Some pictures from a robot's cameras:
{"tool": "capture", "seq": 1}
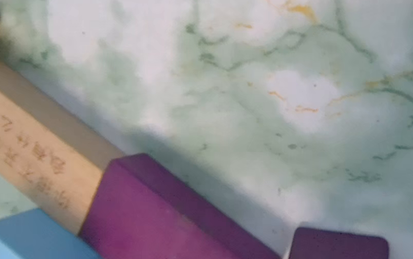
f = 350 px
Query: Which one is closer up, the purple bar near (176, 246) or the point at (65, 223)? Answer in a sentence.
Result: It's the purple bar near (176, 246).
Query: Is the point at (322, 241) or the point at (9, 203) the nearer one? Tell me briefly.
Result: Closer: the point at (322, 241)
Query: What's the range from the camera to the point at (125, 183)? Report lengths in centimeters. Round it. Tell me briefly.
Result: Around 12 cm.
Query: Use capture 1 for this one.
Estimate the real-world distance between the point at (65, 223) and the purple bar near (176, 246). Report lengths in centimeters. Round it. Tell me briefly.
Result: approx 4 cm
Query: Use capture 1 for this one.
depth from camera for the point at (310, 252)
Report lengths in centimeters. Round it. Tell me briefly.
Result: Approximately 10 cm.
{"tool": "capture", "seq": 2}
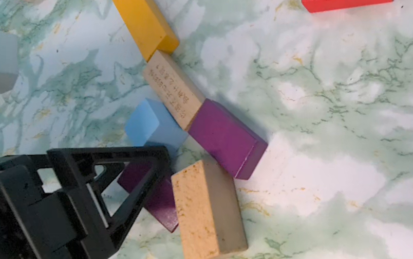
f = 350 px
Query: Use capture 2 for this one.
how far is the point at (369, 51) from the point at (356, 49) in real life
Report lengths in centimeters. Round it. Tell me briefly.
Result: Roughly 1 cm in a straight line.
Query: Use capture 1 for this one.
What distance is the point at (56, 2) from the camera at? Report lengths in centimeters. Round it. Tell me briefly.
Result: 15 cm, roughly.
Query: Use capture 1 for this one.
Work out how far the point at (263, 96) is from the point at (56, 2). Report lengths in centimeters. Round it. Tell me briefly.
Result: Roughly 9 cm in a straight line.
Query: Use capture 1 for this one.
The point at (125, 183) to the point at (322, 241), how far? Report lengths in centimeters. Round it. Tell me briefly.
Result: About 6 cm apart.
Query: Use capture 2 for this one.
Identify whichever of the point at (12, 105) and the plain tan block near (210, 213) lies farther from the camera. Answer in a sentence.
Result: My answer is the point at (12, 105).
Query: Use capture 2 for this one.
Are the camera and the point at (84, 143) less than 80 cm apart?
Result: yes
